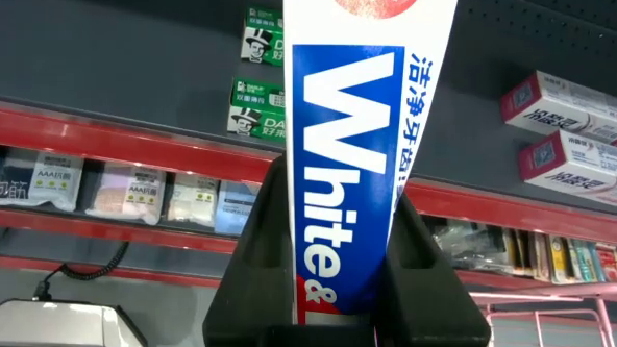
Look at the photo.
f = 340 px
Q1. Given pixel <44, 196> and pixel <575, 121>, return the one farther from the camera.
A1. pixel <44, 196>

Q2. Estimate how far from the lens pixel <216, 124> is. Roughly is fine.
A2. I'd estimate 341 millimetres.

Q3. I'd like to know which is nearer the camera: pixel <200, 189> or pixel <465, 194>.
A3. Pixel <465, 194> is nearer the lens.

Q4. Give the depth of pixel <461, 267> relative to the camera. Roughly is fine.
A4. 829 millimetres or so.

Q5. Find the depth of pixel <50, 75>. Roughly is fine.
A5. Looks like 310 millimetres.

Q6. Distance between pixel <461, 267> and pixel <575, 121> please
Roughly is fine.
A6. I'd say 469 millimetres.

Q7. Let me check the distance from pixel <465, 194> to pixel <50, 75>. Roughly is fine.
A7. The distance is about 454 millimetres.

